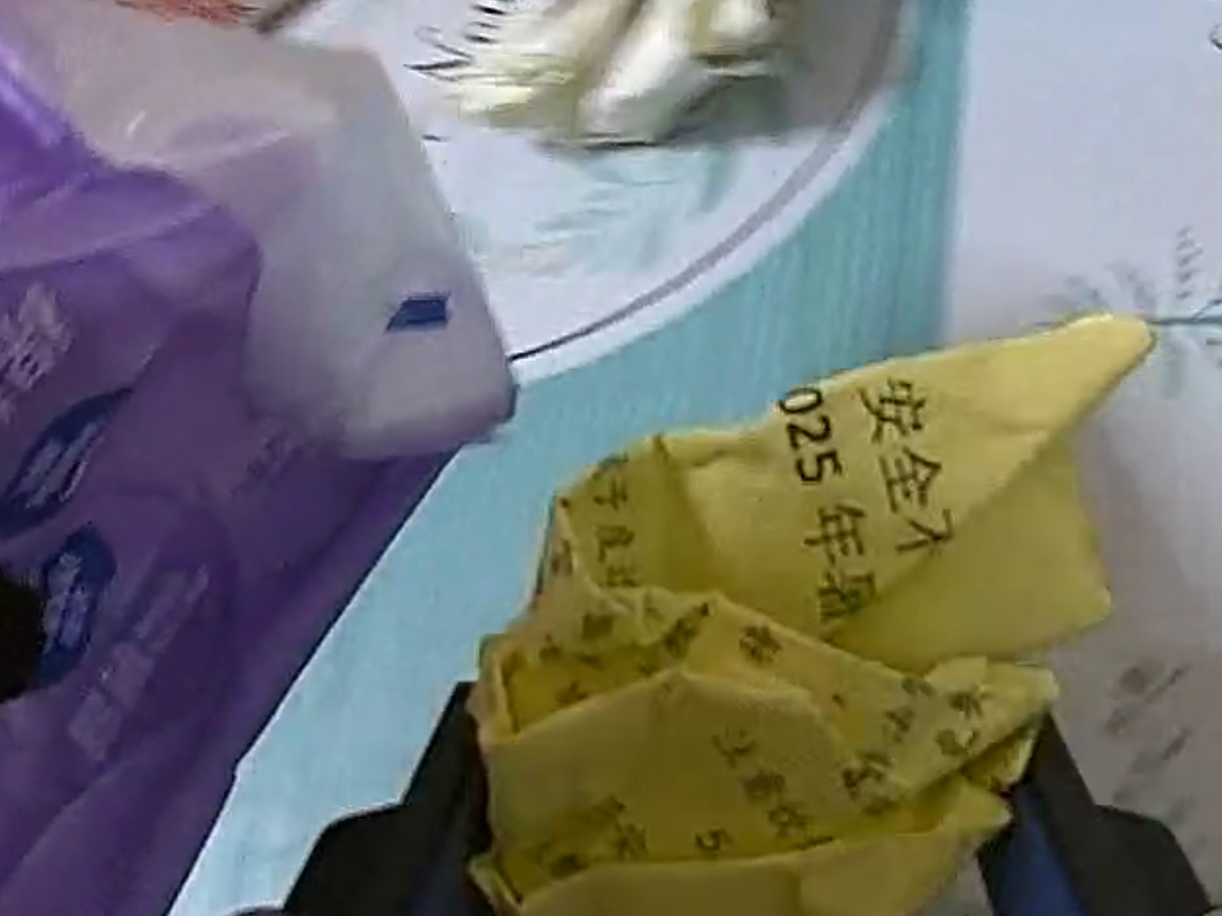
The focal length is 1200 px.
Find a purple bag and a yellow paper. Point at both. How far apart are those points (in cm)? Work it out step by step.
Purple bag: pixel (115, 303), depth ≈ 11.4 cm
Yellow paper: pixel (755, 708), depth ≈ 9.6 cm
Difference in the image plane ≈ 7.6 cm
Depth difference = 11.4 - 9.6 = 1.8 cm
Distance = √(difference in the image plane² + depth difference²) = √(7.6² + 1.8²) = 7.8 cm
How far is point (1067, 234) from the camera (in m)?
0.22
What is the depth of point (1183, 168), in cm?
21.6
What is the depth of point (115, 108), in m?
0.11
